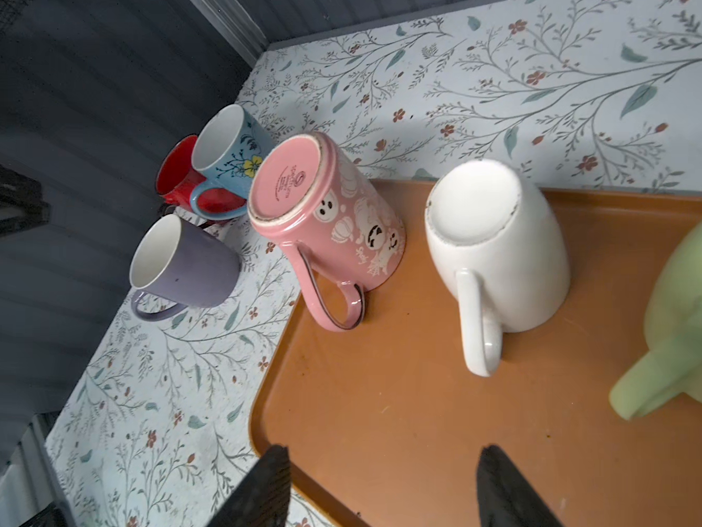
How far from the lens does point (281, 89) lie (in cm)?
59.4

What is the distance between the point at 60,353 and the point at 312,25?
0.664 m

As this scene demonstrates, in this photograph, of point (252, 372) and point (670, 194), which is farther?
point (252, 372)

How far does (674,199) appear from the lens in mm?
205

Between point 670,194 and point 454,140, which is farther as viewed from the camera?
point 454,140

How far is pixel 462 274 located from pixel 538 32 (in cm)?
29.1

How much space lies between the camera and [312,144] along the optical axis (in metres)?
0.262

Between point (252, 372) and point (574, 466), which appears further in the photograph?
point (252, 372)

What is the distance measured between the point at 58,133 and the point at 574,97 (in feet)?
2.275

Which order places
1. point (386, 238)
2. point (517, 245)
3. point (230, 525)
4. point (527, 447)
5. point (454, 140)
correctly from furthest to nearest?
point (454, 140), point (386, 238), point (527, 447), point (517, 245), point (230, 525)

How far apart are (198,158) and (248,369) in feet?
0.747

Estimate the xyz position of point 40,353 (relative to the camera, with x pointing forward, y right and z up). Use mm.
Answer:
(617, -490, -135)

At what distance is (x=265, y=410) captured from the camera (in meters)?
0.348

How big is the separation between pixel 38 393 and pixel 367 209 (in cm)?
66.5

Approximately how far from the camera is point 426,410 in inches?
10.13

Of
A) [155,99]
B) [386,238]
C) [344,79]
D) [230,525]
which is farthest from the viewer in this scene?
[155,99]

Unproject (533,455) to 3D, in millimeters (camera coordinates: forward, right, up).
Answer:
(207, 114, -111)

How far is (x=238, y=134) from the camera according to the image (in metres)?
0.376

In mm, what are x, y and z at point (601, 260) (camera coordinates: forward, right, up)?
(224, 172, 2)

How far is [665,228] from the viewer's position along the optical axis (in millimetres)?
209

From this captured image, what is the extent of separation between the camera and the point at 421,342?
280 millimetres

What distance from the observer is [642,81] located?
256mm

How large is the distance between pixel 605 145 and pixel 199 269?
40.7 centimetres
